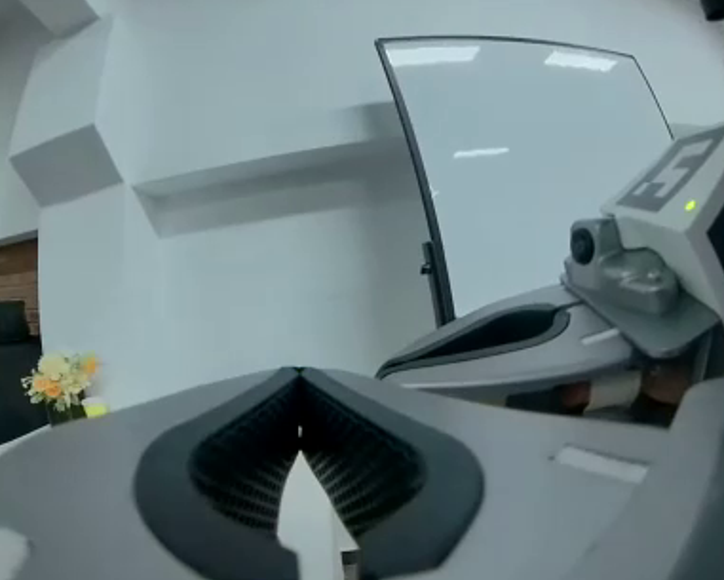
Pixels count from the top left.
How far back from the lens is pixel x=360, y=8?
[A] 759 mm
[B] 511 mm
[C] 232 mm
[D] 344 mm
[A] 759 mm

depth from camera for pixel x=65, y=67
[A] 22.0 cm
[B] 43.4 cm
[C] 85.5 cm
[B] 43.4 cm

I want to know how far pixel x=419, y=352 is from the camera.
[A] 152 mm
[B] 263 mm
[A] 152 mm

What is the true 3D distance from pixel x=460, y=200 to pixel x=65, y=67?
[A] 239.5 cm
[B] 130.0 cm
[B] 130.0 cm

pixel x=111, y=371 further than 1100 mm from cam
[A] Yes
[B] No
[B] No

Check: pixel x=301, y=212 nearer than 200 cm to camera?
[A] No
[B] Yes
[B] Yes

